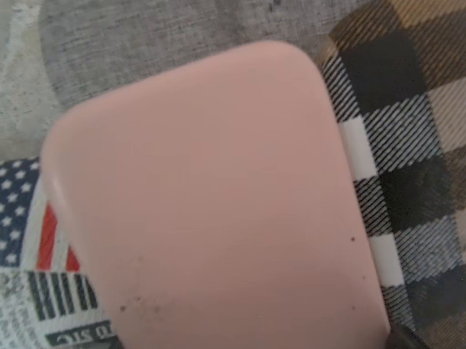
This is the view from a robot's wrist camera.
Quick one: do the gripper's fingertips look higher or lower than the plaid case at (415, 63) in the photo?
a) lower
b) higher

a)

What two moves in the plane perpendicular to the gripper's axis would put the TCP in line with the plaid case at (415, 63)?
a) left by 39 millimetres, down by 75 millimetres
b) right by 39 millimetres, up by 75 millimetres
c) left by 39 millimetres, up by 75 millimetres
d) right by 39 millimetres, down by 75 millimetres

b)

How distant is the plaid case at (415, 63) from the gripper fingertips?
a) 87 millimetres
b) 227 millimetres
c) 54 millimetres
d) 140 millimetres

a)

